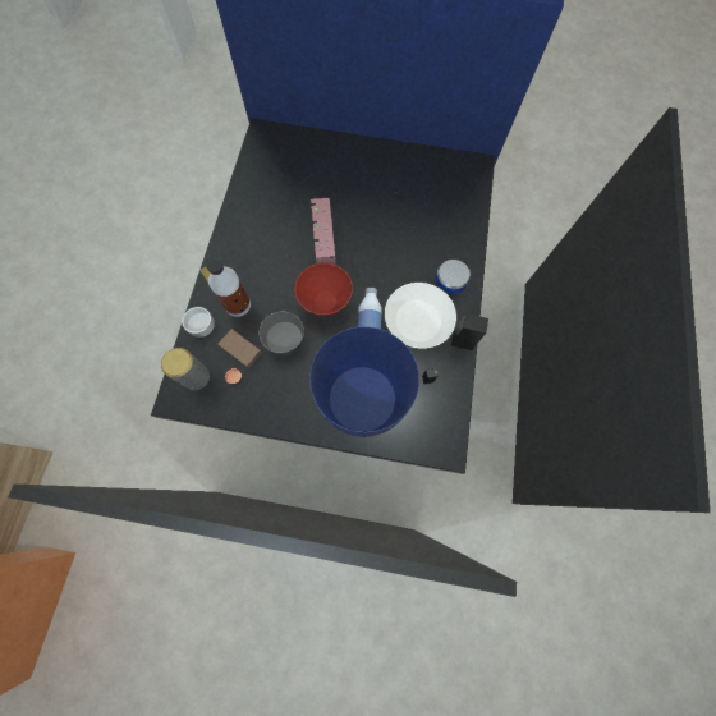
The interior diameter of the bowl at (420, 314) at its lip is 17.0 centimeters.
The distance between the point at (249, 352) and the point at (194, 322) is 17.0 centimeters.
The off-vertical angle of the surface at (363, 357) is 16°.
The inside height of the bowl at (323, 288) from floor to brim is 6.7 centimeters.
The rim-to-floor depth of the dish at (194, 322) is 2.6 centimeters.
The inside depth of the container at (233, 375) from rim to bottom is 1.2 centimeters.
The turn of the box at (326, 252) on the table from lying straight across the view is 84°.
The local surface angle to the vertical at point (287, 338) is 90°.
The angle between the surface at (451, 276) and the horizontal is 0°.
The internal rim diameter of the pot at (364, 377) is 21.0 centimeters.
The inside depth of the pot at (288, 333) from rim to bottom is 4.2 centimeters.
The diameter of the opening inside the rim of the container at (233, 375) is 3.4 centimeters.
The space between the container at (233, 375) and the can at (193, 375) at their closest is 4.0 centimeters.
